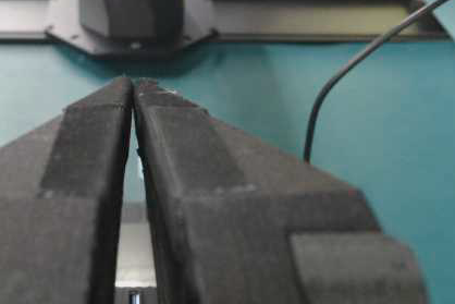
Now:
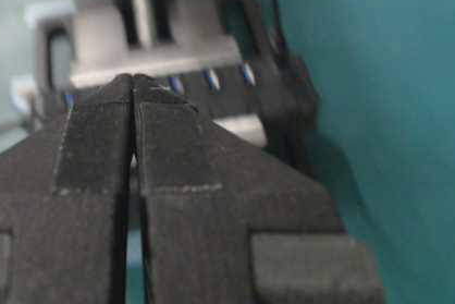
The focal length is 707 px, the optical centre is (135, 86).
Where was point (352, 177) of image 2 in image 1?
out of view
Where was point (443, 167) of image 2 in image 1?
out of view
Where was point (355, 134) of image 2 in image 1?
out of view
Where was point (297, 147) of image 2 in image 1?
out of view
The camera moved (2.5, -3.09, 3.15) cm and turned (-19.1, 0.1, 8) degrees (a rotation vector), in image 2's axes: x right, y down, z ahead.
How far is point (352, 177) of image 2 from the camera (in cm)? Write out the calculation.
Match in image 1: out of view, so can't triangulate
Estimated depth: about 41.6 cm
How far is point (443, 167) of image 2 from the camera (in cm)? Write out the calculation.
Match in image 1: out of view, so can't triangulate
Estimated depth: about 41.6 cm
